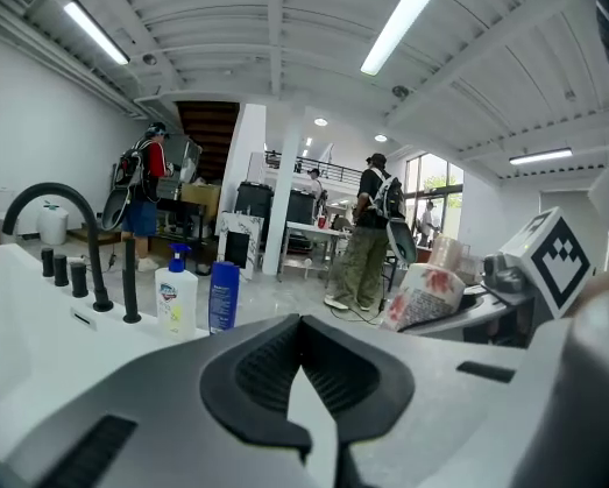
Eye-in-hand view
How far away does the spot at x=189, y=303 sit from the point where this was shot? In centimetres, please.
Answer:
31.3 centimetres.
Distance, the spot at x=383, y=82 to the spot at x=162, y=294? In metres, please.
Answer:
Roughly 2.999 metres in a straight line.
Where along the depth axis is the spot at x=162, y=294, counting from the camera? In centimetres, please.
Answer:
Close to 29.0 centimetres.
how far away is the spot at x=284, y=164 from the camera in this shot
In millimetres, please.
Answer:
Close to 2407 millimetres.
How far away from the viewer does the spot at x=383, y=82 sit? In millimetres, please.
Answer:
About 1698 millimetres.
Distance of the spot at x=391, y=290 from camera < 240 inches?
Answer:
yes
